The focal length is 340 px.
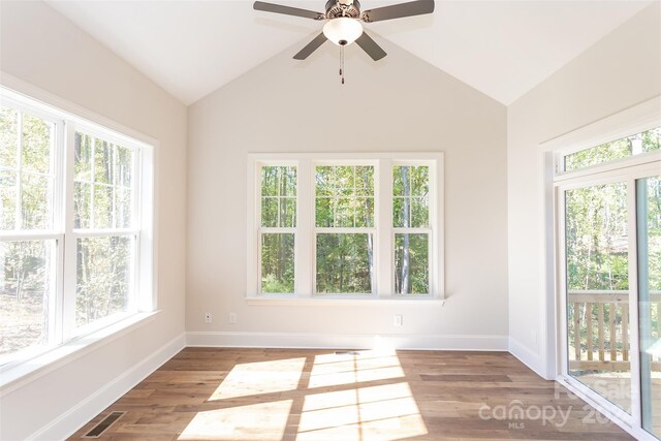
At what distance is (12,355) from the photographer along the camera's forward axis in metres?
2.03

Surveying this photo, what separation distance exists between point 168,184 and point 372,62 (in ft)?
8.54

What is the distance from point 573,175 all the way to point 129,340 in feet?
13.1

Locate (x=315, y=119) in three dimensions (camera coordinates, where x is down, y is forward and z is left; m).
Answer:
(-1.15, 3.91, 0.17)

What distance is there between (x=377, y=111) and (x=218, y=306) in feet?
9.42

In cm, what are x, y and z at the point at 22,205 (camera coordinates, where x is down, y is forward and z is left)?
(-9, 208, 187)

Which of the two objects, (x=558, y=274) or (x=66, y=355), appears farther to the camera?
(x=558, y=274)

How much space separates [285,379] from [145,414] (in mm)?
1106

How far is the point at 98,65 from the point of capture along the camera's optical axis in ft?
8.41

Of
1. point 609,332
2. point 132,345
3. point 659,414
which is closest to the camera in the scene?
point 659,414

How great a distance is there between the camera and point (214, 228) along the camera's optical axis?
393 cm

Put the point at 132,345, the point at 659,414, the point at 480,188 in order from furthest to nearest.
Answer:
the point at 480,188 → the point at 132,345 → the point at 659,414

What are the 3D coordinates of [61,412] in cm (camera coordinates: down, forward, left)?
(124, 221, 174)

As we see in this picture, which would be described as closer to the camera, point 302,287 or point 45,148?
point 45,148

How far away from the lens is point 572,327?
2.94 metres

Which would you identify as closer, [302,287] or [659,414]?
[659,414]

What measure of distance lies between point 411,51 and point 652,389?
11.7ft

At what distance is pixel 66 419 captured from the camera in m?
2.24

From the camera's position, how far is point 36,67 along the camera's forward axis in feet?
6.61

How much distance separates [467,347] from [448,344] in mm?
207

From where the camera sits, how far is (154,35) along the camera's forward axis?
2.78m

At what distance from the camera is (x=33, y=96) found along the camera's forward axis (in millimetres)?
1991

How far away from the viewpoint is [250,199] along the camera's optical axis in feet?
12.9
